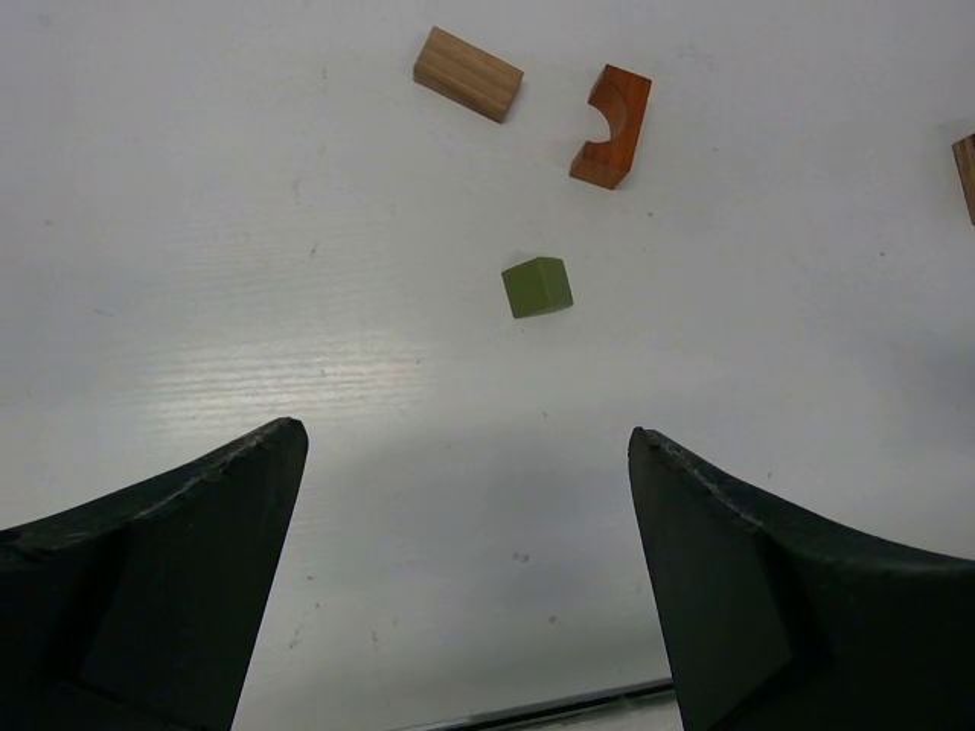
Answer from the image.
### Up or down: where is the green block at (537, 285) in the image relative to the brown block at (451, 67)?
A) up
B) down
B

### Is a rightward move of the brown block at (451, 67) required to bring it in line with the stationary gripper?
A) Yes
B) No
A

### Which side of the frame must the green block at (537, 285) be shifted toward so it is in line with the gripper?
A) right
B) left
B

